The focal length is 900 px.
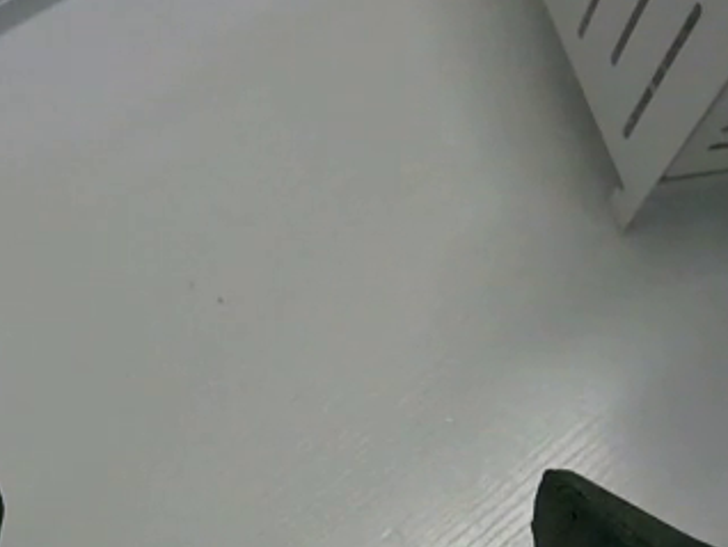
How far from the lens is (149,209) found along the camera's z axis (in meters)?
0.427

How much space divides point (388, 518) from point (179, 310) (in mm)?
132

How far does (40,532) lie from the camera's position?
0.344 meters

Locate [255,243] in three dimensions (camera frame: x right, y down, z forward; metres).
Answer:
(-0.052, -0.013, 0.423)

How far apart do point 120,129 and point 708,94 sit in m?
0.267

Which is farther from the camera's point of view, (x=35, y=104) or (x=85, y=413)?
(x=35, y=104)

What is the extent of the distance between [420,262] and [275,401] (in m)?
0.098

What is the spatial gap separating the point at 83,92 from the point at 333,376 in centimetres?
19.9

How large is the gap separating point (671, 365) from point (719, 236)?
0.255 ft

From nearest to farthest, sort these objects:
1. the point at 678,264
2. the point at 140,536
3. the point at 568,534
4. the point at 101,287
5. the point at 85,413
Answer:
1. the point at 568,534
2. the point at 140,536
3. the point at 85,413
4. the point at 101,287
5. the point at 678,264

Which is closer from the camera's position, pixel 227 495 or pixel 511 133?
pixel 227 495

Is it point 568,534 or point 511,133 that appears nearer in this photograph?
point 568,534

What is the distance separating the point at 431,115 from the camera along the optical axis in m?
0.472

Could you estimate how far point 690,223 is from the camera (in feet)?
1.494

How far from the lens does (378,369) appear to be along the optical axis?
39.7cm

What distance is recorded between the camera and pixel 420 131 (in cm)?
46.6

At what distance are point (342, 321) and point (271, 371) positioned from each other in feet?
0.134

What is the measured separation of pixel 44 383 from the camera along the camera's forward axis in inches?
14.84

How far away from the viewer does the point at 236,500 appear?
1.181ft

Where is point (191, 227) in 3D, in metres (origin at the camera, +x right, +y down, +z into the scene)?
(-0.082, -0.021, 0.424)

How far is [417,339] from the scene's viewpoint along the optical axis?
16.01 inches

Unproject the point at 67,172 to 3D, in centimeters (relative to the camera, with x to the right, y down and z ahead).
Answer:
(-14.4, -4.8, 43.3)

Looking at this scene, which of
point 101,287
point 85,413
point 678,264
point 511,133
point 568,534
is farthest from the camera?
point 511,133
